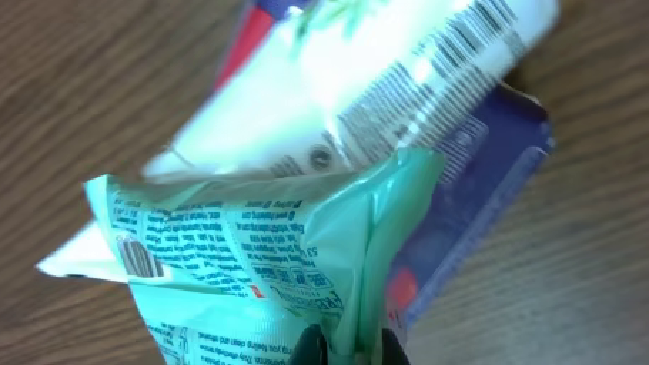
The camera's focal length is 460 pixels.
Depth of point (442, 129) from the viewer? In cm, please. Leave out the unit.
14.6
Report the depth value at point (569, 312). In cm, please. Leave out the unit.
23.1
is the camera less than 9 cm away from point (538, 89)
Nope.
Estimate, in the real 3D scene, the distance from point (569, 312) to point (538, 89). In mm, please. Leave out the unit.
116
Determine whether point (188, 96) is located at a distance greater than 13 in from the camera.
Nope.
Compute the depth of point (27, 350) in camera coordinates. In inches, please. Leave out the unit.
12.8
